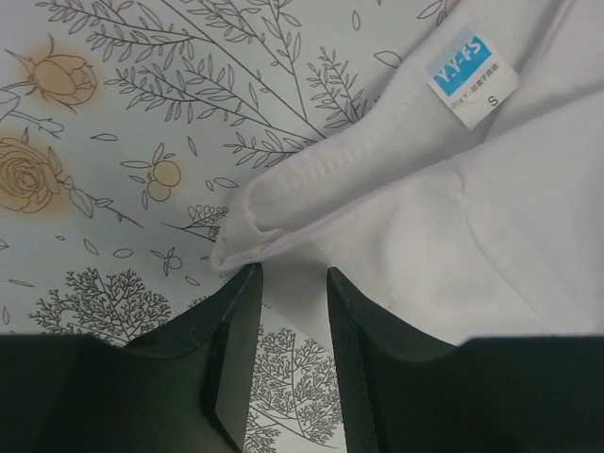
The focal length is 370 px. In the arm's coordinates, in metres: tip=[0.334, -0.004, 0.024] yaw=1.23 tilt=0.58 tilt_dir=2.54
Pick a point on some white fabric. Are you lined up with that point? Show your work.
White fabric: pixel (481, 243)
Going straight down, the gripper lands at: (288, 268)
Gap right in the picture ~ 0.085 m
Gap up in the picture ~ 0.008 m
Picture right, in the arm's axes = (cos(yaw), sin(yaw)) = (cos(1.23), sin(1.23)) = (0.334, 0.942)
Picture up, in the arm's axes = (-sin(yaw), cos(yaw)) = (-0.942, 0.334)
Move = gap right * picture right + gap up * picture up = 0.085 * (0.334, 0.942) + 0.008 * (-0.942, 0.334) = (0.021, 0.083) m
Goal = tip + move = (0.334, -0.004) + (0.021, 0.083) = (0.355, 0.079) m
Length of the move = sqrt(0.021**2 + 0.083**2) = 0.086 m
Lined up (within 0.02 m)? 0.086 >= 0.02, so no
